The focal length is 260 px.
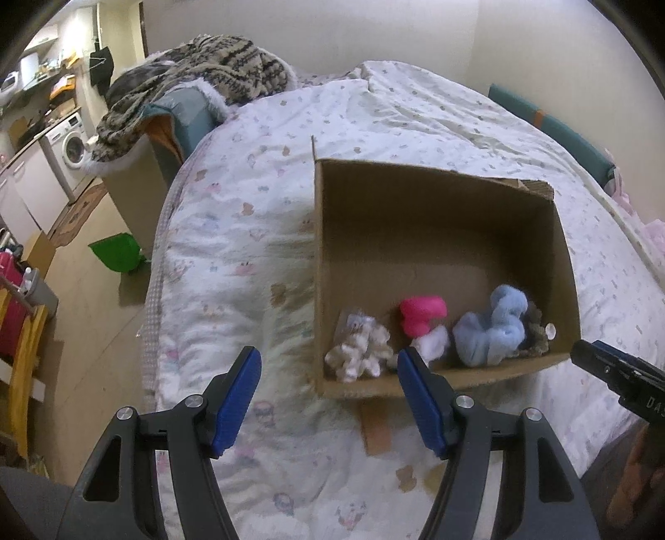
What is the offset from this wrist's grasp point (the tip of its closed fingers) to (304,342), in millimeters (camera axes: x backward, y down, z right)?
(-128, 27, -26)

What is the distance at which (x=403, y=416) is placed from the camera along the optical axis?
0.706ft

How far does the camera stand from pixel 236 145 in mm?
411

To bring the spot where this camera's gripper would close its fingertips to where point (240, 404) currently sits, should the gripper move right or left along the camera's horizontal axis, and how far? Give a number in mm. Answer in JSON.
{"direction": "left", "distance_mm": 34}

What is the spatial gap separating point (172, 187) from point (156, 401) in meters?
0.35

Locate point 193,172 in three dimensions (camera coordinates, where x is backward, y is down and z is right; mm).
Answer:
(-361, -186, -230)

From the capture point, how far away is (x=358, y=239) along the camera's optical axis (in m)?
0.29

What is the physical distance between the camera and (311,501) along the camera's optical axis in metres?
0.17

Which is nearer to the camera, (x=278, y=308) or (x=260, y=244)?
(x=278, y=308)

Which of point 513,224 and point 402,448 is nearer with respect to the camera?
point 402,448

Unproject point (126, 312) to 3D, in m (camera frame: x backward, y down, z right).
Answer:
(-0.808, 0.122, -0.835)

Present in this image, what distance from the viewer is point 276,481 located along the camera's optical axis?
0.18 meters

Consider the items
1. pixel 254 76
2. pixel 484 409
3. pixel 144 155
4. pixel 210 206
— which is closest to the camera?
pixel 484 409

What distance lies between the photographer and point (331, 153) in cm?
50.8

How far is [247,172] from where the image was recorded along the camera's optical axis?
1.306ft

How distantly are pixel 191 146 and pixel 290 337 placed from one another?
40.6 cm

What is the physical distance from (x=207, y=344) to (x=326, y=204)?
0.637 ft

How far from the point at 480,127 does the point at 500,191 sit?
0.88m

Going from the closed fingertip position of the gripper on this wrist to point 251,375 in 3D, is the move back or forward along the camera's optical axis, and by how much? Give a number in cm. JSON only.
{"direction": "back", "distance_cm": 2.7}

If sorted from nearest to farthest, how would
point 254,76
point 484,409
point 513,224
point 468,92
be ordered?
point 484,409 < point 513,224 < point 254,76 < point 468,92

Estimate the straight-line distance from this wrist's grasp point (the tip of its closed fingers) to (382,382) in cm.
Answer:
8.7

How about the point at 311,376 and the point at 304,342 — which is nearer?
the point at 311,376

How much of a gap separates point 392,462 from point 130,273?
1.21 m

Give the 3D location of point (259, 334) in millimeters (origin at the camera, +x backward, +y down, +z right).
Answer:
(-268, 57, -76)

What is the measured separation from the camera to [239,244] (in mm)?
320

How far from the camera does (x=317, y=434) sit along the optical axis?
0.20m

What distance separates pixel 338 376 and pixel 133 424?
0.559 feet
